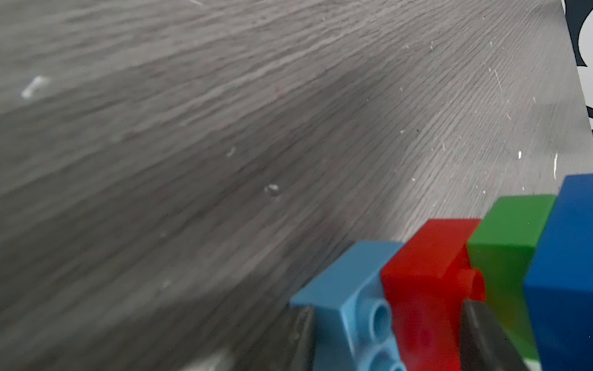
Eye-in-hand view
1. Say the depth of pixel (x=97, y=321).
7.6cm
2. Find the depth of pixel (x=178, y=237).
8.5cm
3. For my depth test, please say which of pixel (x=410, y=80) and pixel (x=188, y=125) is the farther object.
pixel (x=410, y=80)
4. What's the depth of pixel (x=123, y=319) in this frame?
7.9cm
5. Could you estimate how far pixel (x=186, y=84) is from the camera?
8.5cm
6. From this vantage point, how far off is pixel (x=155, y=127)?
8.1cm
